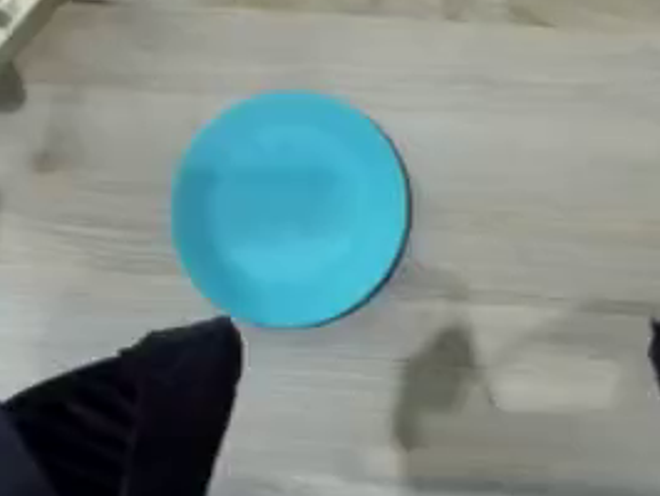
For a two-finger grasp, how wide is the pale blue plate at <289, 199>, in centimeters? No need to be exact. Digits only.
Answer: 11
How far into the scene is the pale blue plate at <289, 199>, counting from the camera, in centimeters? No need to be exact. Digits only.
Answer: 44
